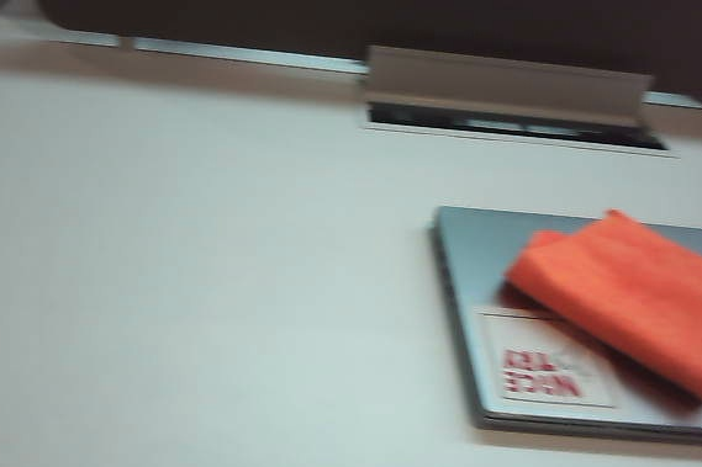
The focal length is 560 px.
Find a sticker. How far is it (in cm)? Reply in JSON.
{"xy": [544, 360], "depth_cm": 38.9}
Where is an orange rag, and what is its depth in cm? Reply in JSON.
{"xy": [627, 284], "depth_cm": 43.1}
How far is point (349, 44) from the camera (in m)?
0.733
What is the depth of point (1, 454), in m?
0.323
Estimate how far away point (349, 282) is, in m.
0.459
